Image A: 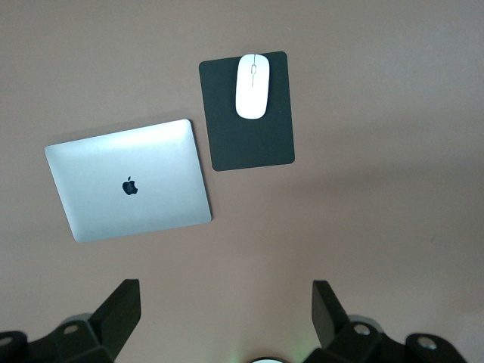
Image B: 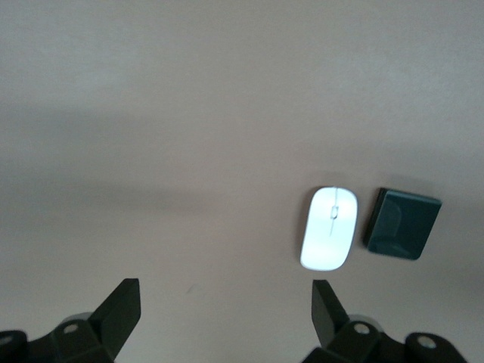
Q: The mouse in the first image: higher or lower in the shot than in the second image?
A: higher
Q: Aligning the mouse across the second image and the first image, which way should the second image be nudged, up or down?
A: up
